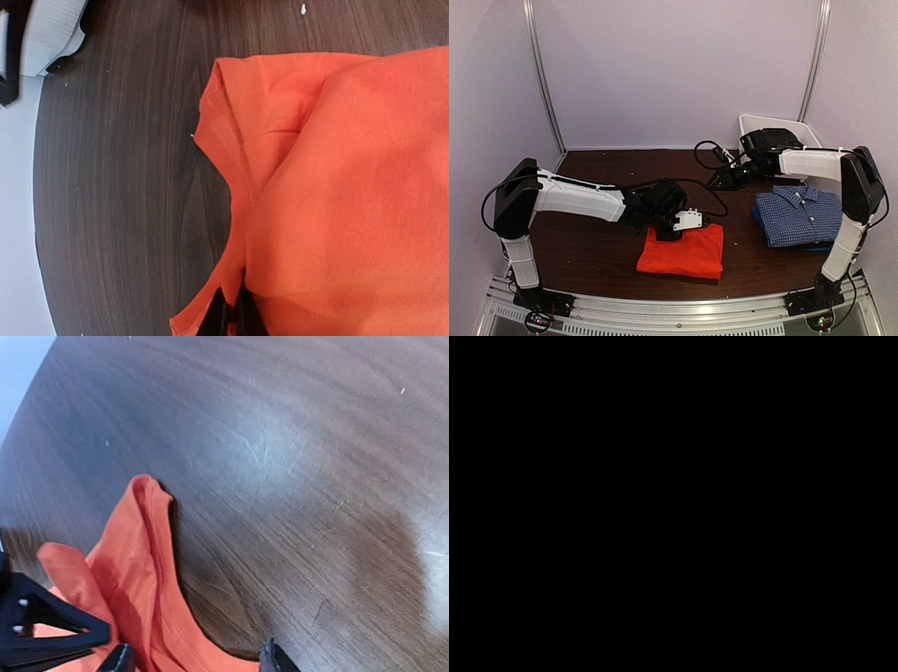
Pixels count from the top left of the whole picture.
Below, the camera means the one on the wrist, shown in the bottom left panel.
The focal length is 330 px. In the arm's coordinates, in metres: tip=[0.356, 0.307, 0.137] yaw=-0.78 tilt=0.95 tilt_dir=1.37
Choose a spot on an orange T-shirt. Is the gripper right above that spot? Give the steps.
Orange T-shirt: at (158, 585)
Spot straight below the gripper: (314, 623)
Offset right in the image ≈ -0.121 m
Offset up in the image ≈ 0.031 m
Image right, in the arm's axes = (cos(yaw), sin(yaw)) = (cos(-0.78), sin(-0.78)) = (0.711, -0.703)
Image up, in the arm's axes = (-sin(yaw), cos(yaw)) = (0.703, 0.711)
Move = offset right × image right + offset up × image up = -0.121 × (0.711, -0.703) + 0.031 × (0.703, 0.711) = (-0.064, 0.107) m
Target = tip + move = (0.356, 0.307) + (-0.064, 0.107) = (0.292, 0.414) m
Distance to move = √((-0.064)² + 0.107²) = 0.125 m
Lined up (within 0.02 m)? 0.125 ≥ 0.02, so no
